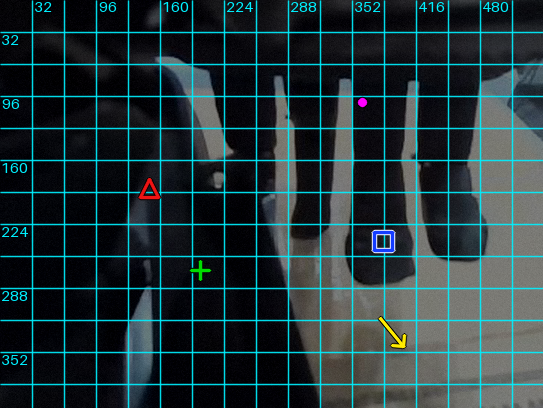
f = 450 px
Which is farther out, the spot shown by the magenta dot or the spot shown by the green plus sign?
the spot shown by the magenta dot
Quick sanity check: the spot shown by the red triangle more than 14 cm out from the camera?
no
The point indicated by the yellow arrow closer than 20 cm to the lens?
yes
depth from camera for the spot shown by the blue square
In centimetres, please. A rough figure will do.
10 cm
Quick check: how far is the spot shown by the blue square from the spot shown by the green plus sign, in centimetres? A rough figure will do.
4 cm
